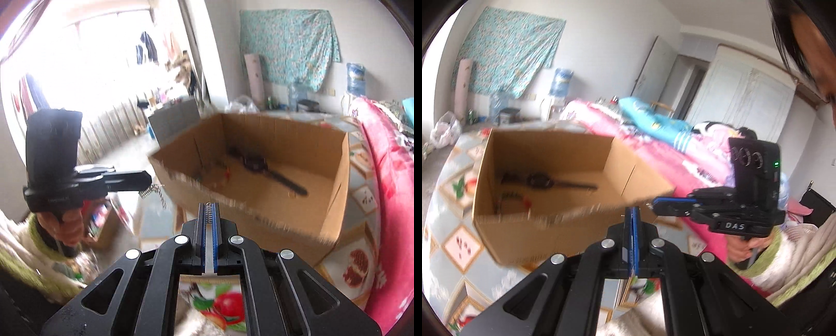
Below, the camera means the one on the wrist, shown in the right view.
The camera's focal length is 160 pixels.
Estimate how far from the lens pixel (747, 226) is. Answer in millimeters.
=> 120mm
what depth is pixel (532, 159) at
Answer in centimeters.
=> 29.3cm
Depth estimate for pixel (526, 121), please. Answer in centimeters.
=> 165.5cm
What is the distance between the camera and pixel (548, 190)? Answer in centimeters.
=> 29.8cm
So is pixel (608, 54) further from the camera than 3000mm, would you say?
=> No
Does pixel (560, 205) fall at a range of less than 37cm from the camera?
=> Yes
